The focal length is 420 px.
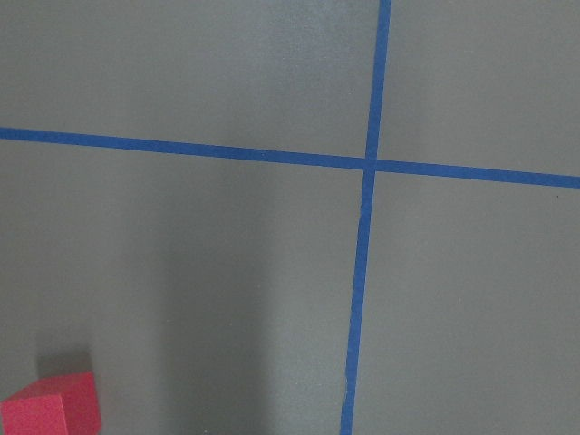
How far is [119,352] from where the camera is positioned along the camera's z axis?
14.33 inches

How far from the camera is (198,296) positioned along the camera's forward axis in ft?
1.192

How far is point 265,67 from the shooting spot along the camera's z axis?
14.24 inches

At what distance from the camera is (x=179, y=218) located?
1.193ft

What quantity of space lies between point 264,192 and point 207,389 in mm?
178

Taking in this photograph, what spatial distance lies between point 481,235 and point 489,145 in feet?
0.254

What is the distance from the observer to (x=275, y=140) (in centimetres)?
36.2

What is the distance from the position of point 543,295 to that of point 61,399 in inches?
15.74

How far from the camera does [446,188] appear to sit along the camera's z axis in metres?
0.360

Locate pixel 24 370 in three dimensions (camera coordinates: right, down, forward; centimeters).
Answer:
(-23.2, 13.5, 36.5)

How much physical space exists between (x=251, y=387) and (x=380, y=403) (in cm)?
11.2

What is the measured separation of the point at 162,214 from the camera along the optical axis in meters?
0.364

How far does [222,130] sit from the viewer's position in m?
0.363

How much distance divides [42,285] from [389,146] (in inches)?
12.82

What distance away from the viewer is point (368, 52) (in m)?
0.360

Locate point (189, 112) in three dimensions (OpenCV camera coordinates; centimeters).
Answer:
(-8.7, -9.0, 36.3)

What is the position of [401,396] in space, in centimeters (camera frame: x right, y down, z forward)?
(9.6, 15.6, 36.1)

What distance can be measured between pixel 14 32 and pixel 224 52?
0.186 meters
